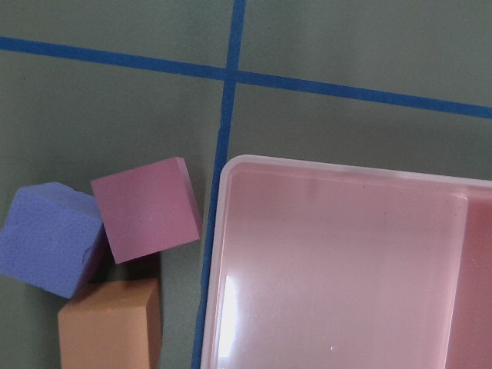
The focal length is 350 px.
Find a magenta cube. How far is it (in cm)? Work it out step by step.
Pixel: (146, 203)
Edges: (136, 168), (160, 250)
Apparent span = √((160 − 136)² + (250 − 168)²) = 85 px
Physical span ≈ 5.9 cm
Depth = focal length × physical span ÷ apparent span = 350 × 5.9 ÷ 85 = 24.3 cm
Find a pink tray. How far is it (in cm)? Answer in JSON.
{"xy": [347, 267], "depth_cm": 31.9}
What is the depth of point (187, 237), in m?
0.247
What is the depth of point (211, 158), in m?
0.302
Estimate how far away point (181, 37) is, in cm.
29.3
